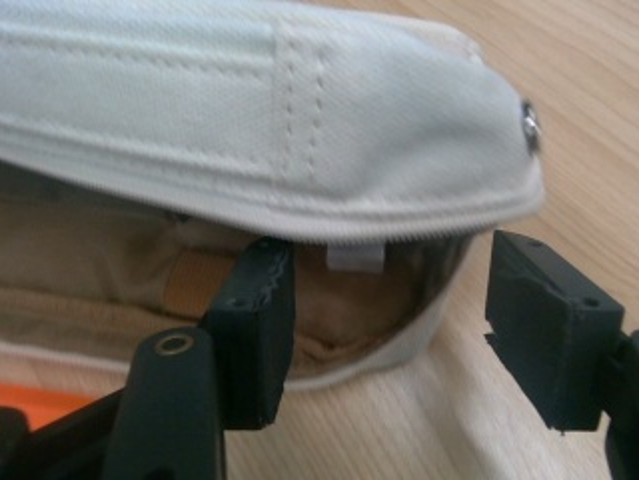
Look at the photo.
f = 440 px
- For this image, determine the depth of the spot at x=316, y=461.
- approximately 12.3 cm
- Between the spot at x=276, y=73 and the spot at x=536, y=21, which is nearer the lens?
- the spot at x=276, y=73
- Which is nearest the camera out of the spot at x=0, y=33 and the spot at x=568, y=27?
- the spot at x=0, y=33
